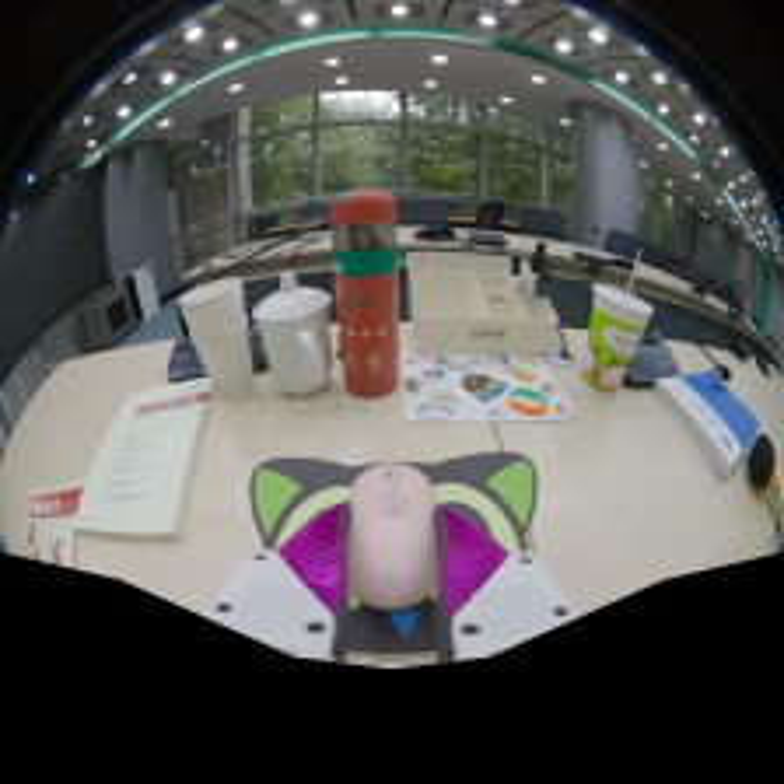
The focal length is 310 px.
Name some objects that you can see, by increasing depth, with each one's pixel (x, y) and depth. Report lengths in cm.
1. red thermos bottle: [362, 222]; 24.3 cm
2. white paper cup: [617, 323]; 27.7 cm
3. white paper cup: [225, 313]; 28.5 cm
4. white ceramic mug: [295, 320]; 28.5 cm
5. white paper cup: [229, 365]; 32.0 cm
6. sticker sheet: [453, 386]; 36.4 cm
7. beige desk organizer: [463, 302]; 43.8 cm

